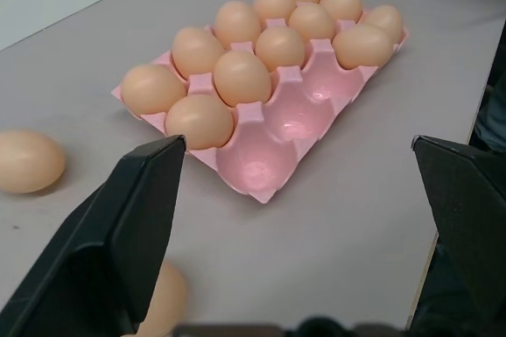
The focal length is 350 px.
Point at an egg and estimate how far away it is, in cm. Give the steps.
Location: (26, 162)
Opposite edges: (26, 130), (26, 193)
Size in the image = 193 - 130 = 63 px
True size: about 3.7 cm
Distance = focal length * true size / size in the image = 350 * 3.7 / 63 = 20.6 cm
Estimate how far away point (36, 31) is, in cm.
31.1
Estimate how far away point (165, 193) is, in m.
0.09
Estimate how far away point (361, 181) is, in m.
0.23
